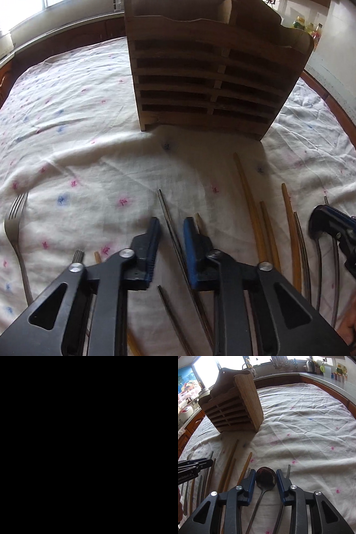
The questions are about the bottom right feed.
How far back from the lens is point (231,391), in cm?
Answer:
12.4
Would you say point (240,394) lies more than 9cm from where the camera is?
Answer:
yes
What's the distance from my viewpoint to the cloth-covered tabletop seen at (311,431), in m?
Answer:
0.159
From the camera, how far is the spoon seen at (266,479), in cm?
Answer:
11.1
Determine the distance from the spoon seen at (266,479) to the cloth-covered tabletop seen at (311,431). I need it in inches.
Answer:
5.2
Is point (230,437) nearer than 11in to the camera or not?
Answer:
yes
